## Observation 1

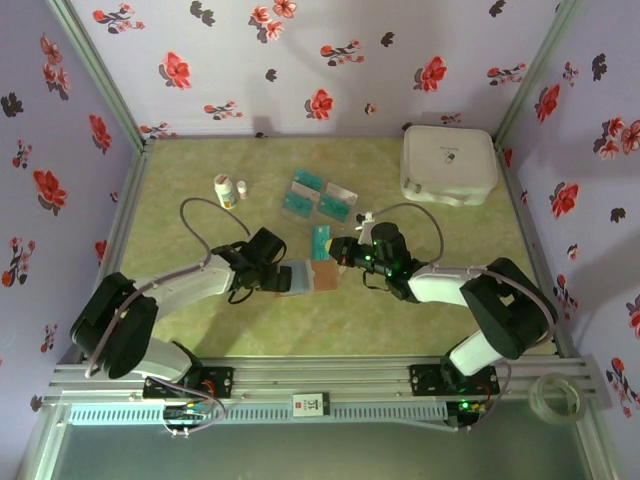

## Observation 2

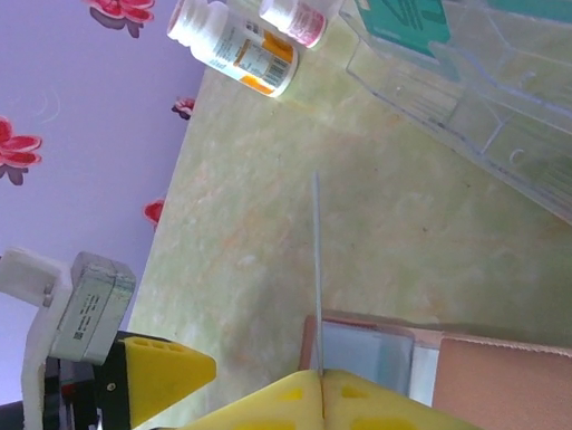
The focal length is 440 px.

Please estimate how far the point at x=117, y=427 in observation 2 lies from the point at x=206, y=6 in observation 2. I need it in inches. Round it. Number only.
12

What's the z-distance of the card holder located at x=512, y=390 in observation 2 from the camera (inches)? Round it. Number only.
6

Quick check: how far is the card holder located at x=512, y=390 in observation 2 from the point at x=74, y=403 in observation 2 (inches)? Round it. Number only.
8

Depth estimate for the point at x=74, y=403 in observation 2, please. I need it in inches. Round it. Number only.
8

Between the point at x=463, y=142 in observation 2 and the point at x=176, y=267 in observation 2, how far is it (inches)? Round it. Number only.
15

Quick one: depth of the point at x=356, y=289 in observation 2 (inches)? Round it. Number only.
10

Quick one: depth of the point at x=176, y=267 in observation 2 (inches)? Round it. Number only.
20

